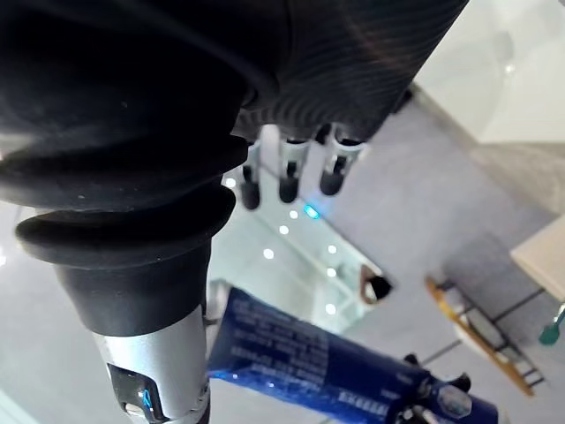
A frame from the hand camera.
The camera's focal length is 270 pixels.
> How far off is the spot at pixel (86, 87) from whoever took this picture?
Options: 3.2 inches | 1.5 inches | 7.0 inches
1.5 inches
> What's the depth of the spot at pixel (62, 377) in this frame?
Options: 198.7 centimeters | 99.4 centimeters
99.4 centimeters
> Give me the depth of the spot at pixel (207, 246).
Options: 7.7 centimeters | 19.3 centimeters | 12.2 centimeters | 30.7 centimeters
7.7 centimeters
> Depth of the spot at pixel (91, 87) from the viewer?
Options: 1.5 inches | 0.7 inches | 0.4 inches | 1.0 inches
1.5 inches
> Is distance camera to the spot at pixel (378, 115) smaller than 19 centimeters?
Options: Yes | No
Yes
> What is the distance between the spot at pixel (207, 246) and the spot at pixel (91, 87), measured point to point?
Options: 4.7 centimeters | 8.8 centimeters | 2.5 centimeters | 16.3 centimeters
4.7 centimeters
